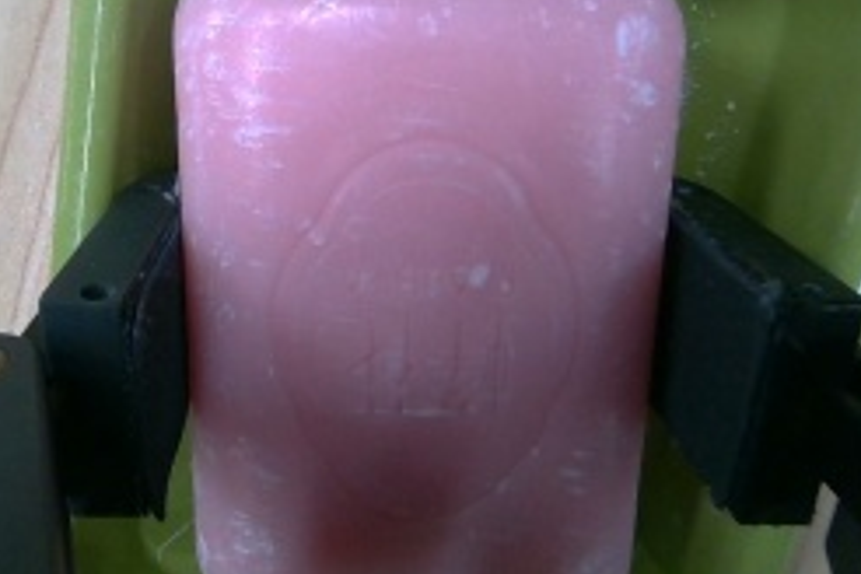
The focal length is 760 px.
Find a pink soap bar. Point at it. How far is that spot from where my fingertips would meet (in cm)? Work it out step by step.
Where the fingertips would meet: at (401, 257), depth ≈ 11.2 cm
Pink soap bar: at (428, 99), depth ≈ 7.6 cm
Forward = object depth − fingertip depth = 7.6 − 11.2 = -3.6 cm
Right of the fingertips ≈ -0.1 cm
Down from the fingertips ≈ -1.8 cm
Straight-line distance = √(forward² + right² + down²) = √((-3.6)² + (-0.1)² + (-1.8)²) = 4.0 cm
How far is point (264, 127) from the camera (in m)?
0.08
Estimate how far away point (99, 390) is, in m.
0.07
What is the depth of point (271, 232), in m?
0.08
